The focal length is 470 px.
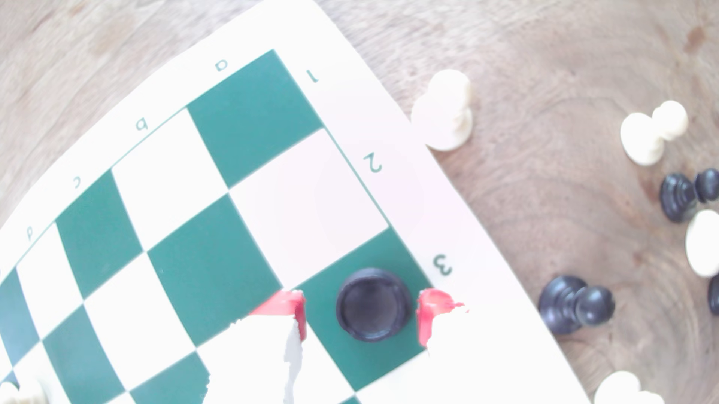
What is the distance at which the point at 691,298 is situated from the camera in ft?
0.428

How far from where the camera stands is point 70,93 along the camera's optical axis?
0.155 m

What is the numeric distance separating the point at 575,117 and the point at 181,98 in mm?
139

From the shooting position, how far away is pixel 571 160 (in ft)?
0.463

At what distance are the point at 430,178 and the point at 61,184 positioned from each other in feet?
0.481

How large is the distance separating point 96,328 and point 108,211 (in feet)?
0.147

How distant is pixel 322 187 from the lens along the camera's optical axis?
0.465 feet

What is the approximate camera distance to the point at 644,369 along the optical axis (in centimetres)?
12.7

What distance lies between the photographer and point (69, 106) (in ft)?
0.505

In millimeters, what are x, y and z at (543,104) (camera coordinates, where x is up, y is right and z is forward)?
(36, 56, 145)

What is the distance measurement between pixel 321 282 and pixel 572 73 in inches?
4.43

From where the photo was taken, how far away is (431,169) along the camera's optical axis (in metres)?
0.141

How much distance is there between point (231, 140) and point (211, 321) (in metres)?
0.060

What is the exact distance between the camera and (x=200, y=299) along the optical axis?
0.137 m

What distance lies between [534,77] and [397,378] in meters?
0.109

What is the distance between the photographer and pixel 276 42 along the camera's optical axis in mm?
152

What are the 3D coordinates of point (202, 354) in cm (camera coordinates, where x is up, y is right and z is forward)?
(-4.7, -5.7, 13.4)

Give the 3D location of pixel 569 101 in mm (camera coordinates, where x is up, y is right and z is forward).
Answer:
(39, 66, 145)
